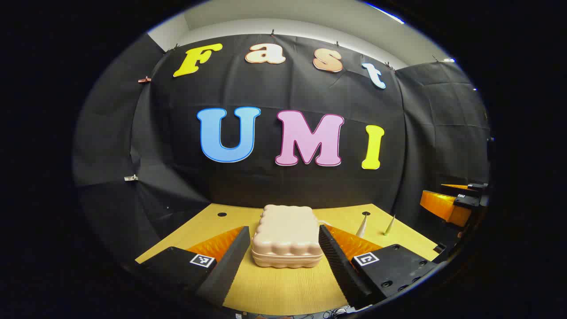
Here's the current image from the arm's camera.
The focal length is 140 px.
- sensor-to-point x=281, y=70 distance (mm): 615
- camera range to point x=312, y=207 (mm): 819
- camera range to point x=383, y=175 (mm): 782
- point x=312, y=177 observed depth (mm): 758
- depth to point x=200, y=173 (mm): 723
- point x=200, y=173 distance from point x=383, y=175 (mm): 1162
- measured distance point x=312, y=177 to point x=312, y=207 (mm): 229
